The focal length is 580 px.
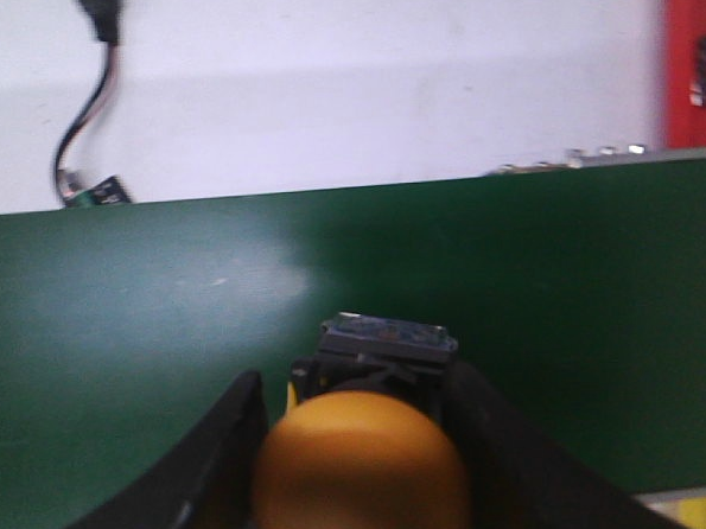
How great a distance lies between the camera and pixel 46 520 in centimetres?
25.0

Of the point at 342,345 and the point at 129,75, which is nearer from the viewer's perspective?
the point at 342,345

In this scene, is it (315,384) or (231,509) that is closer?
(231,509)

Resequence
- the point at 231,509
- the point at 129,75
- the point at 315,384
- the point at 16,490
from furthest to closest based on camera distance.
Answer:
the point at 129,75
the point at 16,490
the point at 315,384
the point at 231,509

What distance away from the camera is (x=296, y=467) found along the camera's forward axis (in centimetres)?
8.9

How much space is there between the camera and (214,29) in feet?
1.052

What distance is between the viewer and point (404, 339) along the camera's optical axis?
120 millimetres

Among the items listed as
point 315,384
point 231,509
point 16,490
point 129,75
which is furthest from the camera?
point 129,75

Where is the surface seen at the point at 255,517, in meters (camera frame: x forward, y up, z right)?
(0.092, -0.039, -0.015)

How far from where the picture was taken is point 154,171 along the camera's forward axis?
12.56 inches

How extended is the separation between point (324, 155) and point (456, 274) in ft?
0.364

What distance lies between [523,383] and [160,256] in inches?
6.59

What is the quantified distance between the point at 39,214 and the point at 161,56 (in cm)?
12.1

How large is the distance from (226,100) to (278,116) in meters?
0.030

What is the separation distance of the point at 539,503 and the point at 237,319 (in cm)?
19.8

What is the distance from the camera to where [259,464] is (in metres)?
0.094

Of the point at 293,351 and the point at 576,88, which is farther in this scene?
the point at 576,88

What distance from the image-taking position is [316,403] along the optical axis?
0.096 meters

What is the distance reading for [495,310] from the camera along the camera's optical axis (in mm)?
258

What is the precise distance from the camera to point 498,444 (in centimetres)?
8.3

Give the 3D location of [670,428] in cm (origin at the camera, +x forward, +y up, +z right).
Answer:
(26.3, -7.3, 14.1)

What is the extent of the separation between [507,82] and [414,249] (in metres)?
0.133

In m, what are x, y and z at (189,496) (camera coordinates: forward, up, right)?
(0.072, -0.028, -0.020)
